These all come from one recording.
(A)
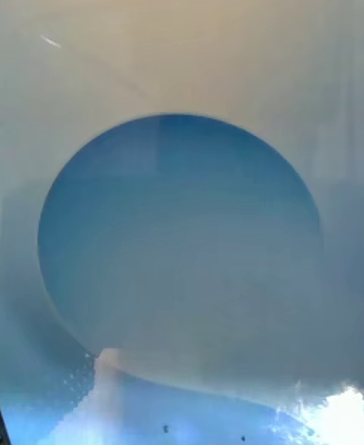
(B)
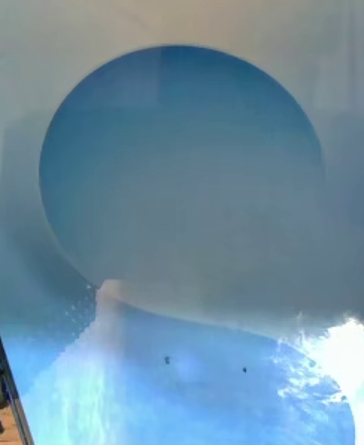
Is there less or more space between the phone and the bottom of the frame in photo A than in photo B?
less
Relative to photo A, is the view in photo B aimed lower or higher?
lower
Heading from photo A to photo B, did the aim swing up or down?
down
